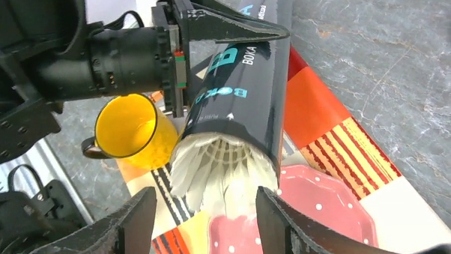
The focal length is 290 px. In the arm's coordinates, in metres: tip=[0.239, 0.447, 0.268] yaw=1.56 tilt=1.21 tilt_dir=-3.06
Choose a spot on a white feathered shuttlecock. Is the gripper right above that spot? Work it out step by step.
White feathered shuttlecock: at (223, 168)
Where the gripper would land: (225, 207)
Offset right in the image ≈ 0.001 m
Offset up in the image ≈ 0.026 m
Image right, in the arm's axes = (cos(yaw), sin(yaw)) = (cos(1.56), sin(1.56)) = (0.011, 1.000)
Image up, in the arm's axes = (-sin(yaw), cos(yaw)) = (-1.000, 0.011)
Move = offset right × image right + offset up × image up = 0.001 × (0.011, 1.000) + 0.026 × (-1.000, 0.011) = (-0.026, 0.001) m
Goal = tip + move = (0.239, 0.447) + (-0.026, 0.001) = (0.213, 0.448) m
Distance to move = √((-0.026)² + 0.001²) = 0.026 m
Lined up (within 0.02 m)? 0.026 ≥ 0.02, so no
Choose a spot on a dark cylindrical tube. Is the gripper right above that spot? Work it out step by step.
Dark cylindrical tube: at (245, 70)
Where the gripper would land: (225, 207)
Offset right in the image ≈ 0.020 m
Offset up in the image ≈ 0.093 m
Image right, in the arm's axes = (cos(yaw), sin(yaw)) = (cos(1.56), sin(1.56)) = (0.011, 1.000)
Image up, in the arm's axes = (-sin(yaw), cos(yaw)) = (-1.000, 0.011)
Move = offset right × image right + offset up × image up = 0.020 × (0.011, 1.000) + 0.093 × (-1.000, 0.011) = (-0.093, 0.021) m
Goal = tip + move = (0.239, 0.447) + (-0.093, 0.021) = (0.146, 0.468) m
Distance to move = √((-0.093)² + 0.021²) = 0.095 m
Lined up (within 0.02 m)? 0.095 ≥ 0.02, so no
